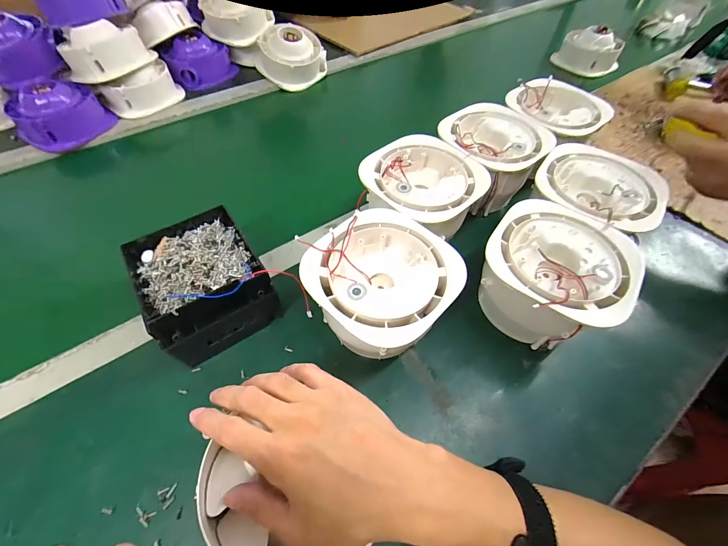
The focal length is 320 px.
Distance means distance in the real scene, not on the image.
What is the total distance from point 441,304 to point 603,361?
247 millimetres

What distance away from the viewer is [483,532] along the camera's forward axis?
0.590 feet

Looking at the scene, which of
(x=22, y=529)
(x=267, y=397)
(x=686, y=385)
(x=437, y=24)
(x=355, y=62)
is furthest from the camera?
(x=437, y=24)

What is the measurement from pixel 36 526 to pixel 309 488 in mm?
273

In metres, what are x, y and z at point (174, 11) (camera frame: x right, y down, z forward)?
(-0.387, -0.536, 0.652)

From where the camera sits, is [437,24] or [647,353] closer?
[647,353]

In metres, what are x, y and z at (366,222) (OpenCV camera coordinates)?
(0.003, -0.054, 0.344)

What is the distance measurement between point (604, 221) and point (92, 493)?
22.30 inches

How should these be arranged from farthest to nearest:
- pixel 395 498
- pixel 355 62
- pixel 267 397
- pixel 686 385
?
pixel 355 62, pixel 686 385, pixel 267 397, pixel 395 498

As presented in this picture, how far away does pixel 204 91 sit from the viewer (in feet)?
2.23

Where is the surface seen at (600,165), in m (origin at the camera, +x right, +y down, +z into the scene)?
(0.318, -0.146, 0.429)

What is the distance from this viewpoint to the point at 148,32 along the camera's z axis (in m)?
0.63

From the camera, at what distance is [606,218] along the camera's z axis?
354mm

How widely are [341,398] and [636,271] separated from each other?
31.4cm

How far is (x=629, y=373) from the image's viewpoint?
0.37 m

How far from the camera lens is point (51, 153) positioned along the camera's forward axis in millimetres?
536

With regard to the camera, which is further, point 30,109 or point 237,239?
point 30,109

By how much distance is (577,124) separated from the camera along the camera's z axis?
1.596 ft

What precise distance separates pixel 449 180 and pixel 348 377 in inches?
10.54

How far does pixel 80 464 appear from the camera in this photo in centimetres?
29.3

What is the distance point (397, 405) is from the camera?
33.4 cm

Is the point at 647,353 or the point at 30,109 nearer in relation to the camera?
the point at 647,353

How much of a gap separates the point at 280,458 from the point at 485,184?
0.36m
